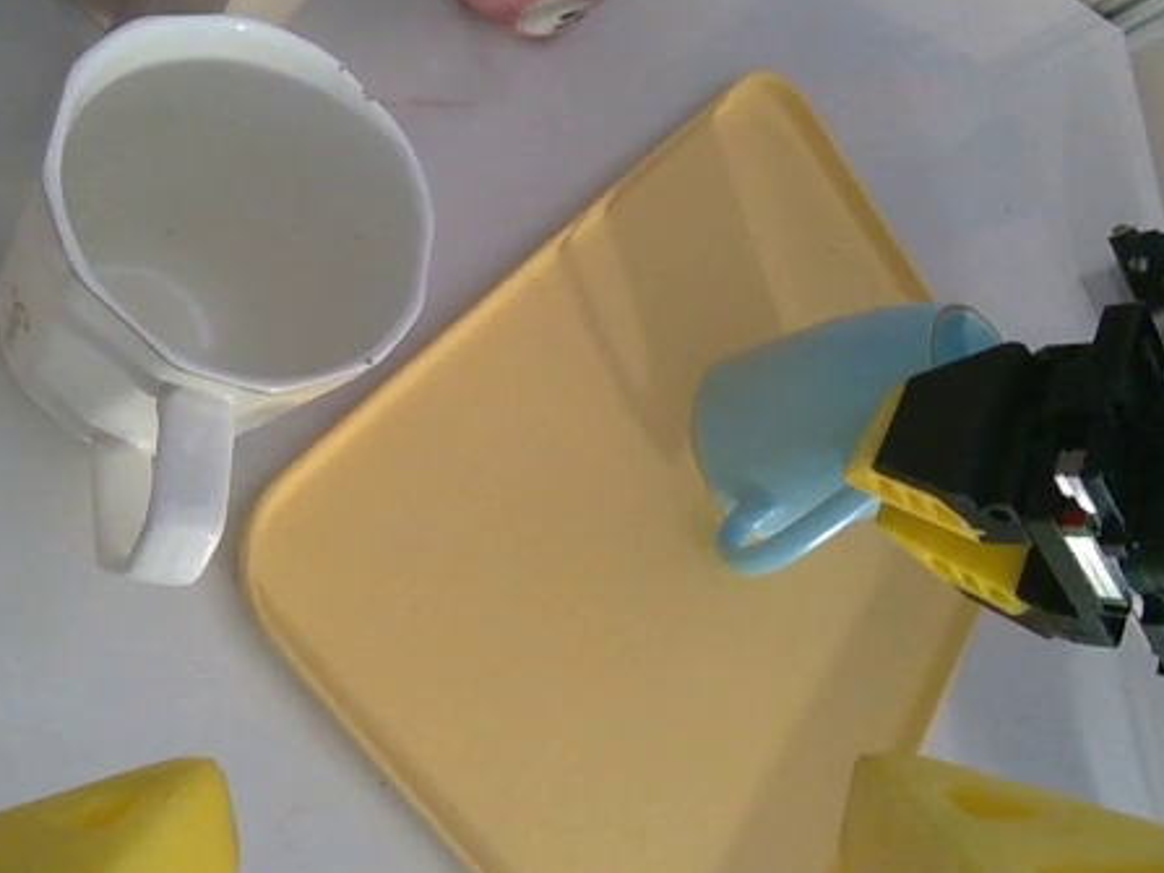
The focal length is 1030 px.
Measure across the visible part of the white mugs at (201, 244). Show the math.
True size ≈ 10.9 cm
Opposite edges: (55, 416), (347, 73)
Apparent size = √((347 - 55)² + (416 - 73)²) = 450 px
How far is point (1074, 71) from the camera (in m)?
0.749
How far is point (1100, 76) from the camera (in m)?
0.772
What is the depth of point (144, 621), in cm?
28.5
